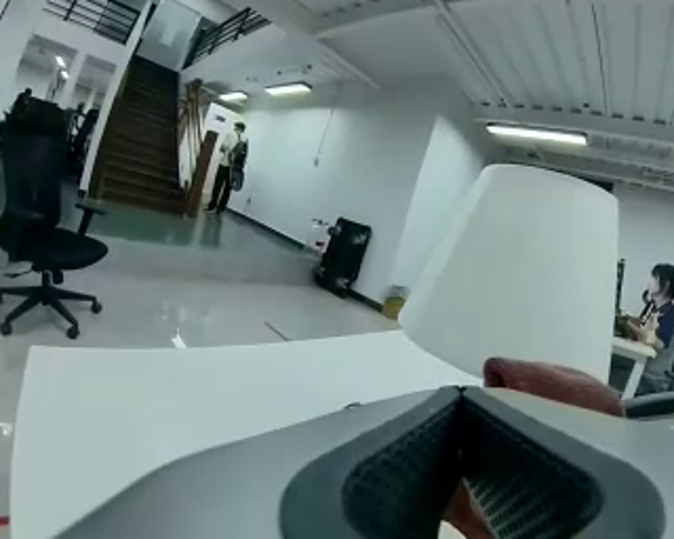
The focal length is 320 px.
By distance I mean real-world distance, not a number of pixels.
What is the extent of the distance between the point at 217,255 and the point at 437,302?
10.754 feet

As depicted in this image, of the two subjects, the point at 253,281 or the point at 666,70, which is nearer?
the point at 666,70

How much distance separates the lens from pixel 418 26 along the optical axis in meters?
2.356

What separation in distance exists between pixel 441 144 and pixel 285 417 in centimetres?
352.7

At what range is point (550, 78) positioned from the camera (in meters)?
2.247

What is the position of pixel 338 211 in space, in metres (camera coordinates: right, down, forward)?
(-0.002, -0.721, 4.043)

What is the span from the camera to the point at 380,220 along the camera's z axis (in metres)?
3.590

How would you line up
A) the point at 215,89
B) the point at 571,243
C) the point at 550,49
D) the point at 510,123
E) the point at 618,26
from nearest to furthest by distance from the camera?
the point at 571,243, the point at 618,26, the point at 550,49, the point at 510,123, the point at 215,89

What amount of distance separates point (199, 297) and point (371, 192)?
2126 mm

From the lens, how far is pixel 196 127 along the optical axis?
493.9 centimetres

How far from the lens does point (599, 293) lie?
190 millimetres

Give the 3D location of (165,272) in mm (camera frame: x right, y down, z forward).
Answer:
(-1587, 48, 3014)

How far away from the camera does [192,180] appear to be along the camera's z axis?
451.0cm

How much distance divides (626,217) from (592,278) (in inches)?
181.70

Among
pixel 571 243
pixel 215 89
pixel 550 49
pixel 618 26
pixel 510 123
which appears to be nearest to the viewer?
pixel 571 243

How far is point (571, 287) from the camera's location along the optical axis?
19.0 centimetres

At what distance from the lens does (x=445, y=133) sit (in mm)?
3312

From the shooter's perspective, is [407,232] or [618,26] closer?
[618,26]

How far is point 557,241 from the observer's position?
19.7 centimetres

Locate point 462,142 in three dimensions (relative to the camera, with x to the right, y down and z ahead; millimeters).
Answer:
(1491, -1610, 3552)

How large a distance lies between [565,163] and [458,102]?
1867 millimetres

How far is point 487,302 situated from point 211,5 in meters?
7.231

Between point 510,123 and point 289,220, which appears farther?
point 289,220
